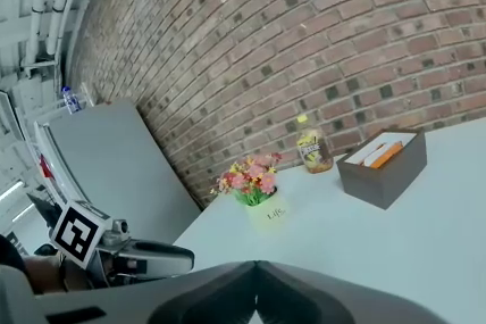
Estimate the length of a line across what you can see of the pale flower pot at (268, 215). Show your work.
True size ≈ 10.4 cm
Edges: (251, 221), (285, 204)
Apparent size = √((285 - 251)² + (221 - 204)²) = 38 px
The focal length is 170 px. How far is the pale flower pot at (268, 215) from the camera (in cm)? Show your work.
Depth = focal length × true size / apparent size = 170 × 10.4 / 38 = 46.5 cm
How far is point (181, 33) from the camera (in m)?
0.596
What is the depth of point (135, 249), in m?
0.187
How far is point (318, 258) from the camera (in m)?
0.300
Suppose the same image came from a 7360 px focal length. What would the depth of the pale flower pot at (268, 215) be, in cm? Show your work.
Depth = focal length × true size / apparent size = 7360 × 10.4 / 38 = 2014.3 cm
